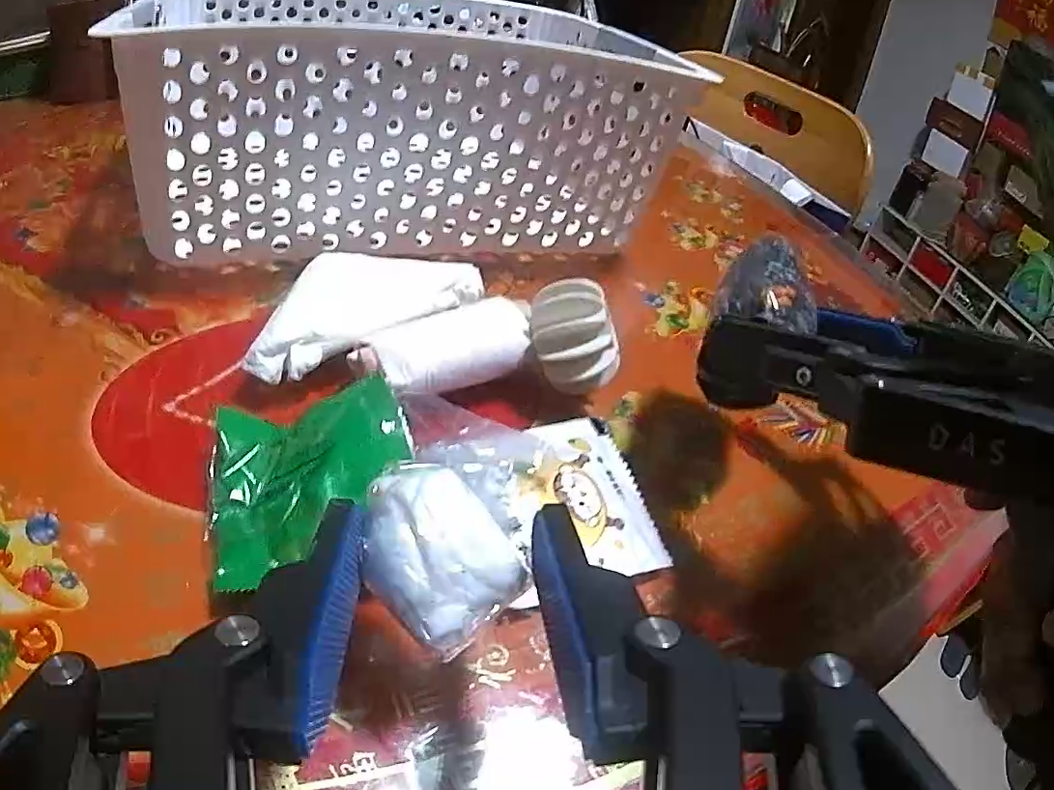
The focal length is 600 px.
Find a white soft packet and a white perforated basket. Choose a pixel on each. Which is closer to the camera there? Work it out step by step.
White soft packet: pixel (442, 563), depth ≈ 10.7 cm
White perforated basket: pixel (287, 118), depth ≈ 22.4 cm
Comparison: 10.7 < 22.4
Answer: white soft packet
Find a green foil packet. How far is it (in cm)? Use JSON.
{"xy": [276, 480], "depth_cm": 17.2}
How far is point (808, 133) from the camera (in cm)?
71.2
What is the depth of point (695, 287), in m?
0.340
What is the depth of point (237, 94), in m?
0.208
